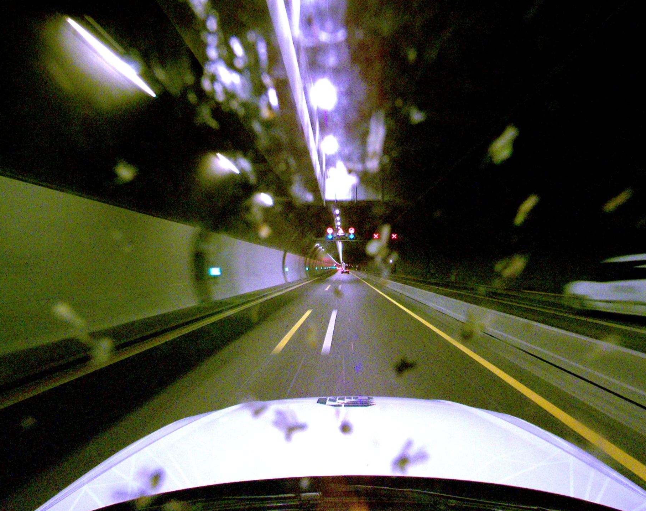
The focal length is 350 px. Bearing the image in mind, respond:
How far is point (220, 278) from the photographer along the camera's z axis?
664 inches

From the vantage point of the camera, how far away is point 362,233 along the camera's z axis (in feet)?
149

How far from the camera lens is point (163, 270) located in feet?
38.6

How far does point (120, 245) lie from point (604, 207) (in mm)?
16936

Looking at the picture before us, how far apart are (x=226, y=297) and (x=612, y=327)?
14.7 m

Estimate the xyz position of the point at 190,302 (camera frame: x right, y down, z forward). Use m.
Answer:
(-4.94, 1.71, 13.13)

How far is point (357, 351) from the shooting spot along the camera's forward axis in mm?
6257

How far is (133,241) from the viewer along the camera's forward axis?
10072mm

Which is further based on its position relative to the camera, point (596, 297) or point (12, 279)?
point (596, 297)

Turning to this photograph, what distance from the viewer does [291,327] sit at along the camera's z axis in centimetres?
877

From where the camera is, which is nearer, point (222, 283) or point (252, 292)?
point (222, 283)

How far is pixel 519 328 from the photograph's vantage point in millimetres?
6120

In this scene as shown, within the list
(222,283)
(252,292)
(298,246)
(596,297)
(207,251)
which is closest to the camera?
(596,297)

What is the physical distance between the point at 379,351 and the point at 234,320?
17.9 ft

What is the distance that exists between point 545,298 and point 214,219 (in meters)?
15.1

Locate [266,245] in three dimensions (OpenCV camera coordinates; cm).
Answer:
(-414, -73, 2561)

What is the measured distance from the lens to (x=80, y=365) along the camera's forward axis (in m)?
5.78

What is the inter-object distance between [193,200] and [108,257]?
4.17m

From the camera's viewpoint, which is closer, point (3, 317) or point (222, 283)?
point (3, 317)

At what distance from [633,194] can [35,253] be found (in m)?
17.1

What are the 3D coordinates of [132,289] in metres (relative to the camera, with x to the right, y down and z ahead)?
(-5.32, 0.94, 9.93)

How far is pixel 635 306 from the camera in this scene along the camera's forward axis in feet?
27.1

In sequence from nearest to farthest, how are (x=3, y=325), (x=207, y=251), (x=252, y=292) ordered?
(x=3, y=325)
(x=207, y=251)
(x=252, y=292)
